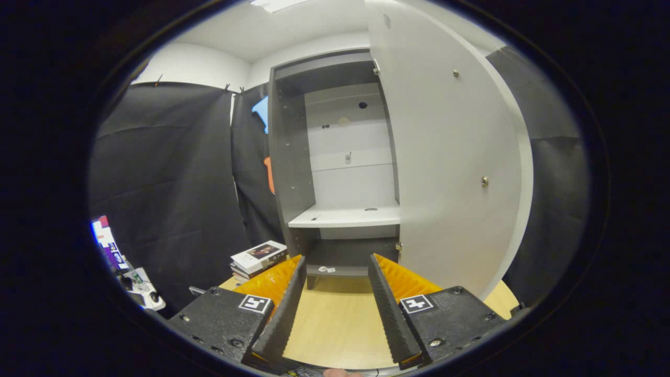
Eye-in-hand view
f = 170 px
Distance of the tall dark cabinet at [340, 157] from the lens?
71.5 centimeters
How far does the camera sit from pixel [326, 262]?
56.8 centimeters
Please estimate how far the tall dark cabinet at [340, 157] lies from pixel [227, 180].
83.2 centimeters
From the camera, how far is pixel [246, 106]?
108.6 centimeters
How far would I have to move to get from pixel [225, 102] to pixel [256, 158] in a straight line?
60.8 centimeters
Need to know how much deeper pixel [256, 158] is than pixel [306, 315].
69.3 centimeters
